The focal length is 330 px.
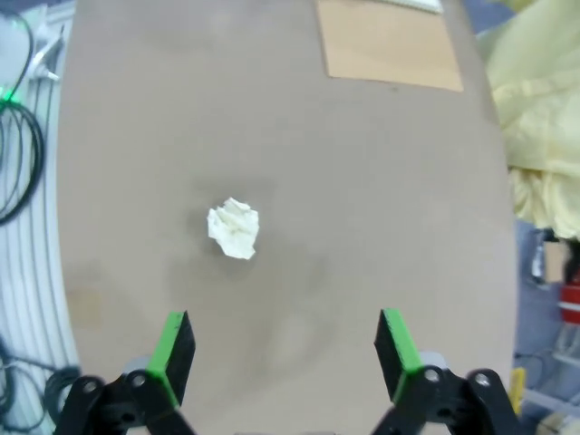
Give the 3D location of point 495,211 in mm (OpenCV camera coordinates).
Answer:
(290, -19, 403)

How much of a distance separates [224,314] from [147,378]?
9.68 inches

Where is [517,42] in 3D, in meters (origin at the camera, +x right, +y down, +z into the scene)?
(0.381, -0.305, 0.394)

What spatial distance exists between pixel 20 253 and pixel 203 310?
35.8 cm

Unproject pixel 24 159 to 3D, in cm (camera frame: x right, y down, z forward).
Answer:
(-43.5, -10.8, 40.6)

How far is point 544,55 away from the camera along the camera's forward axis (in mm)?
360

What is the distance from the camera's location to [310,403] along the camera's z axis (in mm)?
344

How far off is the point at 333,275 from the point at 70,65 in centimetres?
40.0

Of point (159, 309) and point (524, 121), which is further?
point (524, 121)

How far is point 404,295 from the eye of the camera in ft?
1.213

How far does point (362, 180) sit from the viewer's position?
0.364 meters

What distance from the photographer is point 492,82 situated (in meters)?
0.481

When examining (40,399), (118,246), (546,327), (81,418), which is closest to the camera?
(81,418)

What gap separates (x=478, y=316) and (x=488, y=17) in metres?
2.103

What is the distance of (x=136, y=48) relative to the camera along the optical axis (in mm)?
317

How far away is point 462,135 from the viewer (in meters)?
0.396

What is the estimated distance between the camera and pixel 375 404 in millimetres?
360

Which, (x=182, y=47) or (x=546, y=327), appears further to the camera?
(x=546, y=327)

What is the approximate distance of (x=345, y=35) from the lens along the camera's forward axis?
36.7cm

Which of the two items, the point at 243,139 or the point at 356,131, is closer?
the point at 243,139

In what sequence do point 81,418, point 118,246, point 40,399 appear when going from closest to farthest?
1. point 81,418
2. point 118,246
3. point 40,399

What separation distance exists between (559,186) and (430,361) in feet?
1.805

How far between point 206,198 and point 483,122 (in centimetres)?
39.4
